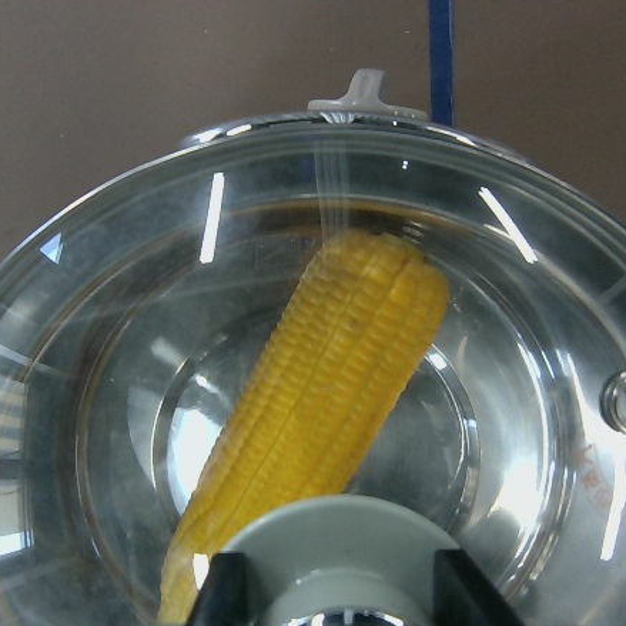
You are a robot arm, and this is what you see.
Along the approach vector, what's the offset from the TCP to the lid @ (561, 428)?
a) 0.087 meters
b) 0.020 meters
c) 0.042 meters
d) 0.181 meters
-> a
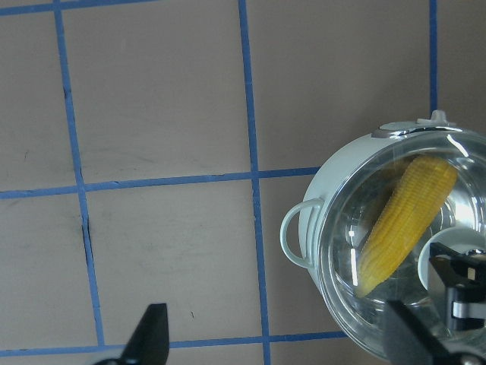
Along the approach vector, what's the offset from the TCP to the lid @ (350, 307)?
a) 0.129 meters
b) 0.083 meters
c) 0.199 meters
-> c
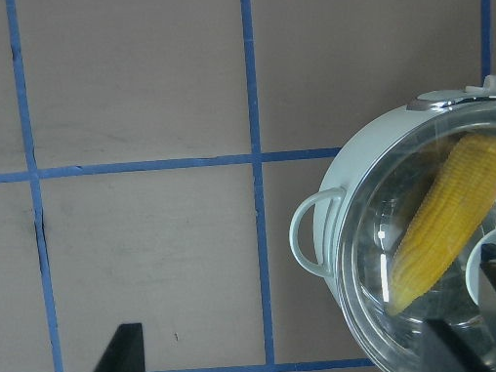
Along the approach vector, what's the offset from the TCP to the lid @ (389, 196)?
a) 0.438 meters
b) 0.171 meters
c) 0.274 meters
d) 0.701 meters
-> c
